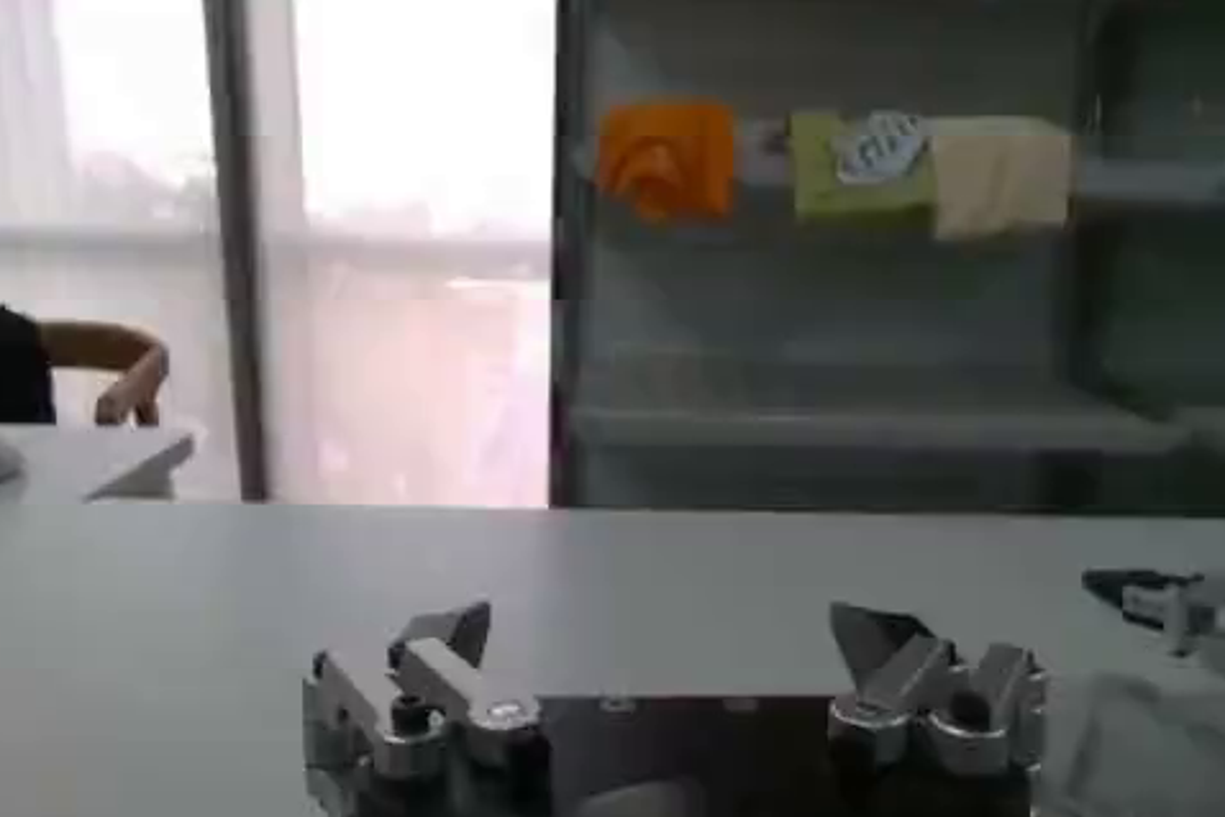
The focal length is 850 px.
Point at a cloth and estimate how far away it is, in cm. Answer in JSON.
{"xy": [1005, 157], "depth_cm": 114.2}
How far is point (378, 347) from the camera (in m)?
1.80
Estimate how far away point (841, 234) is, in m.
1.52
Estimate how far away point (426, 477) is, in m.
1.86
